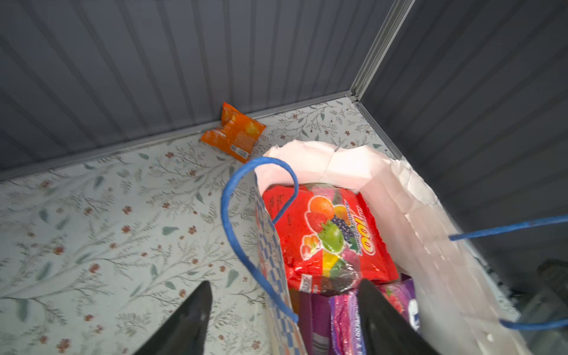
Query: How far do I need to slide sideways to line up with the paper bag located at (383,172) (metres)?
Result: 0.139 m to the right
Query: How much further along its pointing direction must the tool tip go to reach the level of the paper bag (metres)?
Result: 0.184 m
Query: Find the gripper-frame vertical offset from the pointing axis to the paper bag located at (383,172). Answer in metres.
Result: 0.028 m down
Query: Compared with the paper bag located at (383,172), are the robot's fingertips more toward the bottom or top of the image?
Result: bottom
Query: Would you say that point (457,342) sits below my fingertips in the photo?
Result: yes
